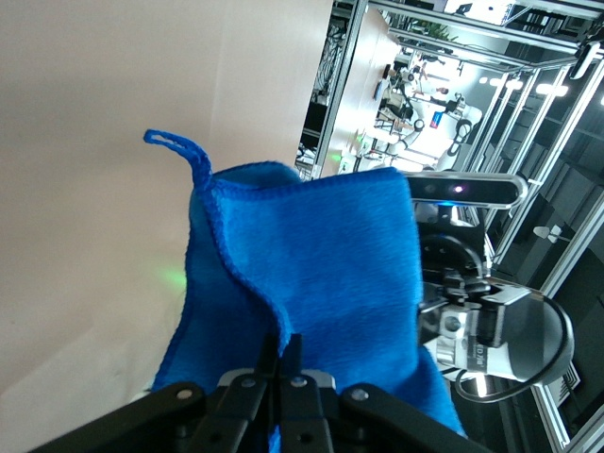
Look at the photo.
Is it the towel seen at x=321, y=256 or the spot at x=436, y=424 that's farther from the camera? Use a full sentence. As for the towel seen at x=321, y=256 and the spot at x=436, y=424, the farther away is the towel seen at x=321, y=256.
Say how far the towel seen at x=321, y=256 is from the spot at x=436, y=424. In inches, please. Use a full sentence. The straight-line distance between the towel seen at x=321, y=256 and the spot at x=436, y=424 is 3.3 inches.
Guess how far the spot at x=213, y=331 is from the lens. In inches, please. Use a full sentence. The camera is separated from the spot at x=213, y=331 by 6.1 inches.
